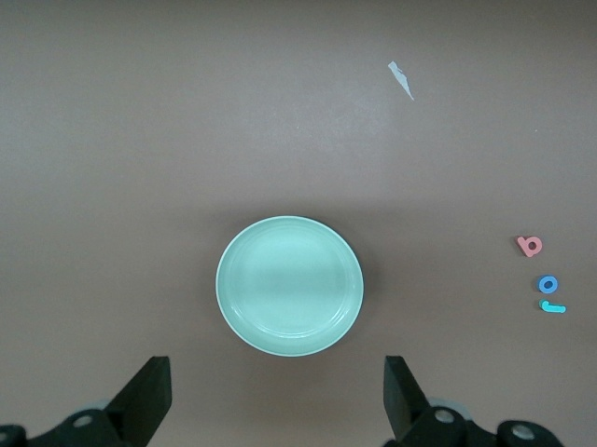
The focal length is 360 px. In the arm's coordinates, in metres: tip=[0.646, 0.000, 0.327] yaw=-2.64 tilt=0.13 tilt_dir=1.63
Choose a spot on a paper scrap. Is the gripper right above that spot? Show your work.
Paper scrap: pixel (398, 74)
Going straight down, the gripper lands at: (307, 223)
Offset right in the image ≈ 0.117 m
Offset up in the image ≈ 0.189 m
Image right, in the arm's axes = (cos(yaw), sin(yaw)) = (cos(-2.64), sin(-2.64)) = (-0.877, -0.481)
Image up, in the arm's axes = (-sin(yaw), cos(yaw)) = (0.481, -0.877)
Move = offset right * image right + offset up * image up = 0.117 * (-0.877, -0.481) + 0.189 * (0.481, -0.877) = (-0.012, -0.222) m
Goal = tip + move = (0.646, 0.000) + (-0.012, -0.222) = (0.634, -0.222) m
Distance to move = sqrt((-0.012)^2 + (-0.222)^2) = 0.222 m
Lined up (within 0.02 m)? 0.222 >= 0.02, so no
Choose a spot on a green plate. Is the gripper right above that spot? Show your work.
Green plate: pixel (289, 279)
Going straight down, the gripper lands at: (307, 223)
Offset right in the image ≈ -0.026 m
Offset up in the image ≈ -0.081 m
Image right, in the arm's axes = (cos(yaw), sin(yaw)) = (cos(-2.64), sin(-2.64)) = (-0.877, -0.481)
Image up, in the arm's axes = (-sin(yaw), cos(yaw)) = (0.481, -0.877)
Move = offset right * image right + offset up * image up = -0.026 * (-0.877, -0.481) + (-0.081) * (0.481, -0.877) = (-0.016, 0.084) m
Goal = tip + move = (0.646, 0.000) + (-0.016, 0.084) = (0.630, 0.084) m
Distance to move = sqrt((-0.016)^2 + 0.084^2) = 0.086 m
Lined up (within 0.02 m)? 0.086 >= 0.02, so no
